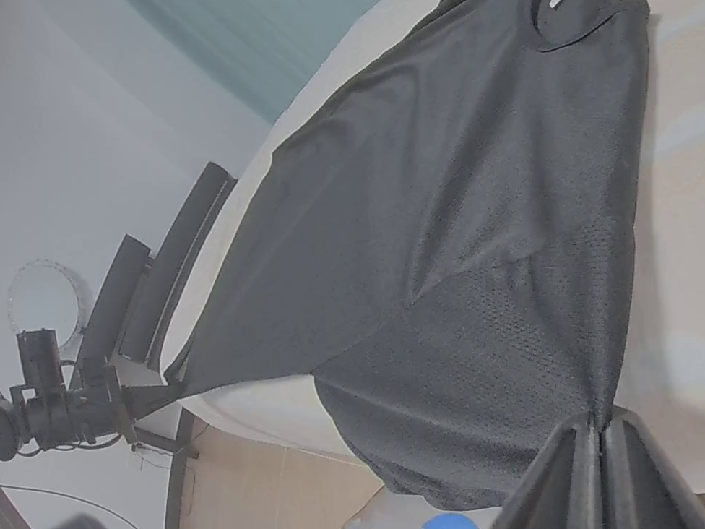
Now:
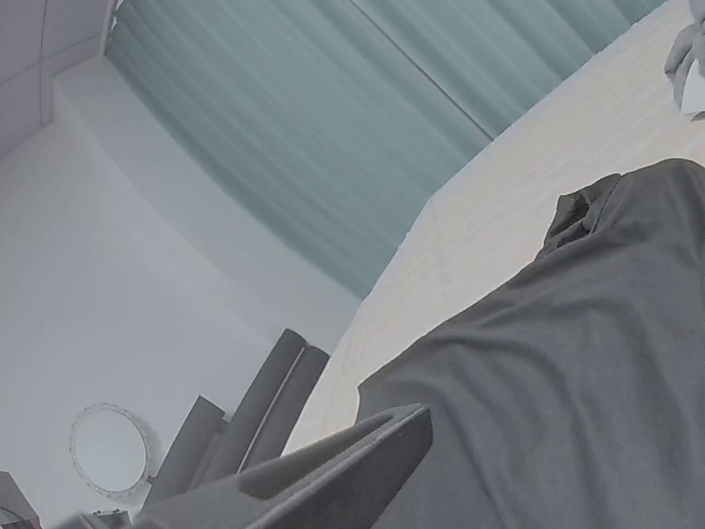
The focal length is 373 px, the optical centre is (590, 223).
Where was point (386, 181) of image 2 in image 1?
[317, 3]
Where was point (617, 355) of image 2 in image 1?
[456, 49]
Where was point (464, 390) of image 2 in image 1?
[349, 113]
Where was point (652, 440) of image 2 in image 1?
[457, 84]
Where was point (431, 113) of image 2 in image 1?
out of view
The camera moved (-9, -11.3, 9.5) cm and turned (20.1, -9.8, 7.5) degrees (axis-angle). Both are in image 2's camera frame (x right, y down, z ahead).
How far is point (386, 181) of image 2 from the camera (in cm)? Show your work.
Same point in image 1: (317, 3)
Lens distortion: too large to triangulate
Estimated depth ≈ 185.8 cm
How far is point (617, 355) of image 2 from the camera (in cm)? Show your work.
Same point in image 1: (456, 49)
Lens distortion: too large to triangulate
Estimated depth ≈ 24.6 cm
